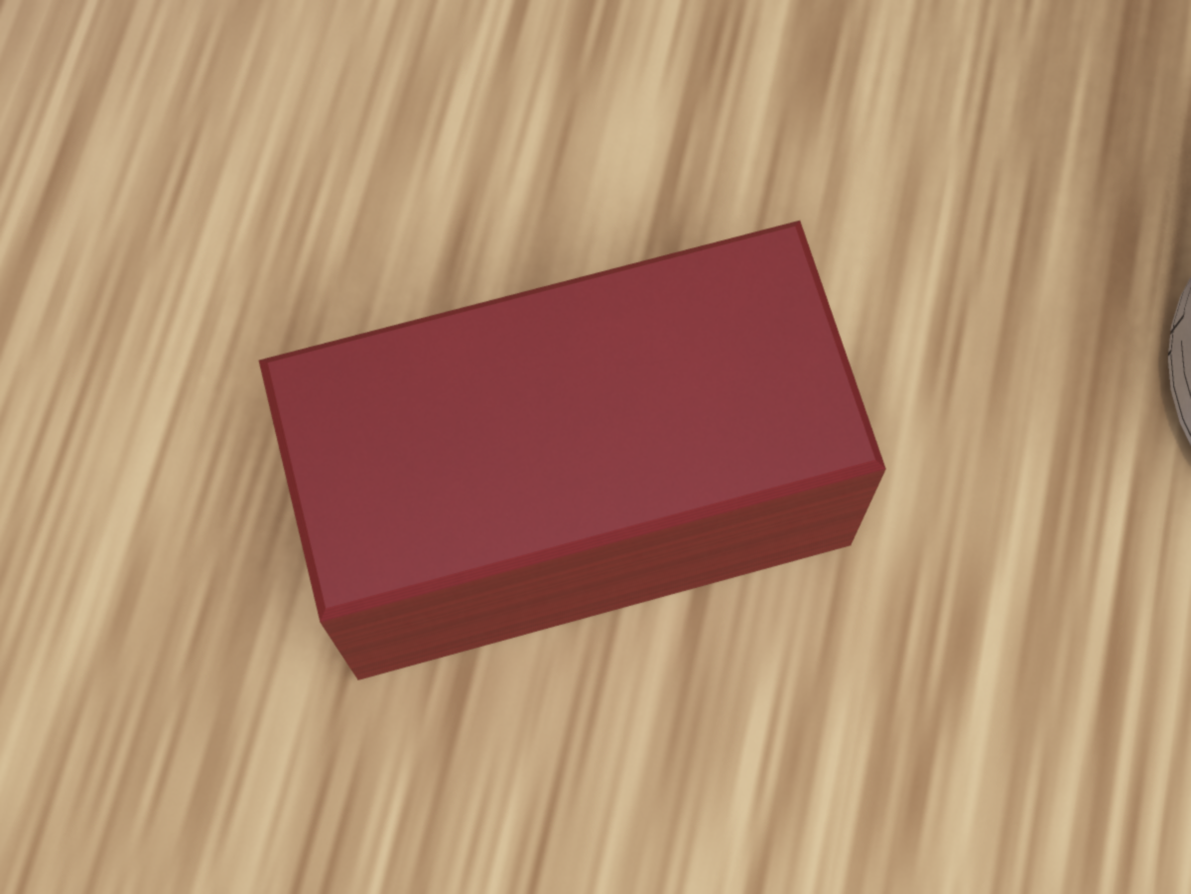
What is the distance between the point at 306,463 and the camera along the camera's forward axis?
0.815ft

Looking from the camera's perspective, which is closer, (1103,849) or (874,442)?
(874,442)

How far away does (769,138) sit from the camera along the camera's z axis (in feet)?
1.015

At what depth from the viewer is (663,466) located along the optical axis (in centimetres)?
24.8

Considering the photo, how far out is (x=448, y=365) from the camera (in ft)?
0.829

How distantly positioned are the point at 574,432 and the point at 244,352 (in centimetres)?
7.4

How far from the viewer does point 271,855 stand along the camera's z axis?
0.893 ft

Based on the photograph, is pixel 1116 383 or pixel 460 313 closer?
pixel 460 313

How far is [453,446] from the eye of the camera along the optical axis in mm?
249

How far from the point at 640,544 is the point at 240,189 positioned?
0.104 m

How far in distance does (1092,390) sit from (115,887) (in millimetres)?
170

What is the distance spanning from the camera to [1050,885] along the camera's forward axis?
270mm

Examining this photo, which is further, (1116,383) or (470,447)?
(1116,383)

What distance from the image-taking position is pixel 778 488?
247 millimetres

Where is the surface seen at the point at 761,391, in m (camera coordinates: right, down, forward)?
(0.023, -0.008, 0.251)

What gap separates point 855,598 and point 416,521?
0.249 ft

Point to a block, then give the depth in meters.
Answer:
[572,449], 0.249 meters

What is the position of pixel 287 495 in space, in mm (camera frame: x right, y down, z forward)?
(-49, 8, 290)
